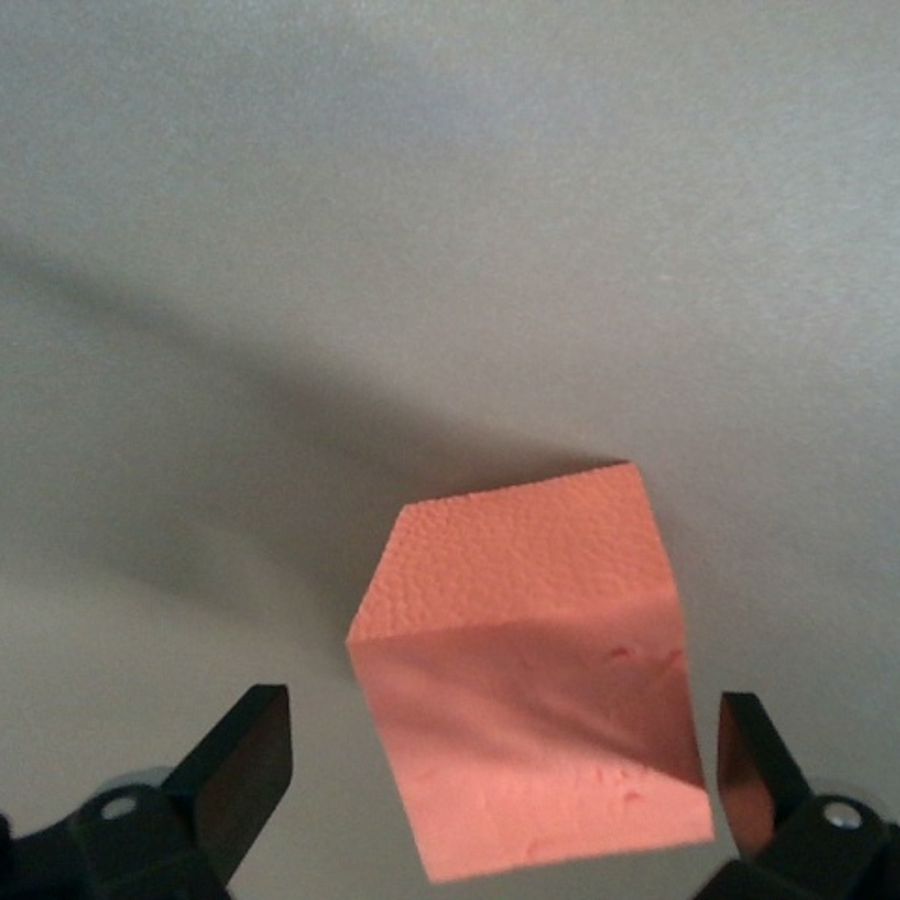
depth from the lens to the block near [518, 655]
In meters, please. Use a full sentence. The block near [518, 655] has a depth from the camera of 0.125 m.
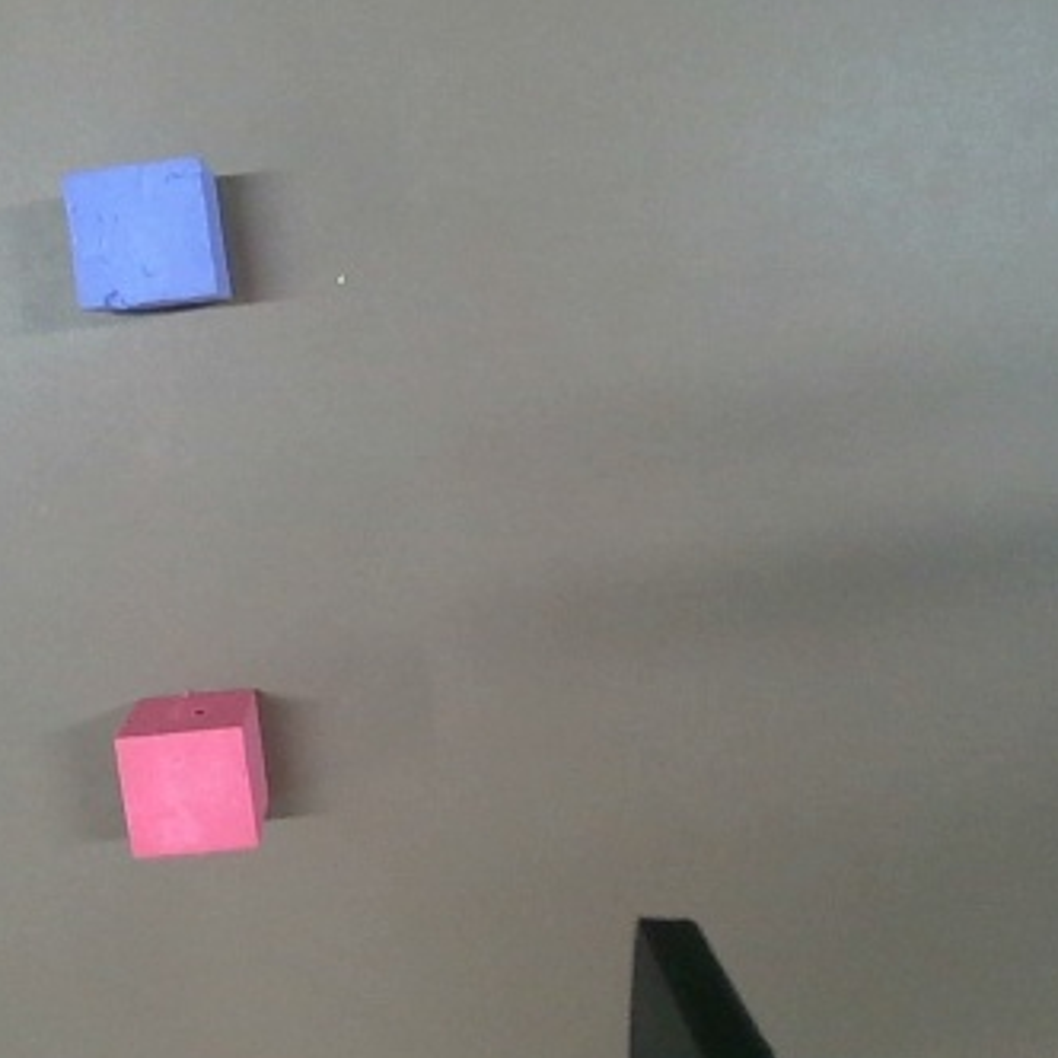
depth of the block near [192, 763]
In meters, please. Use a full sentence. The block near [192, 763] has a depth from the camera of 0.566 m.
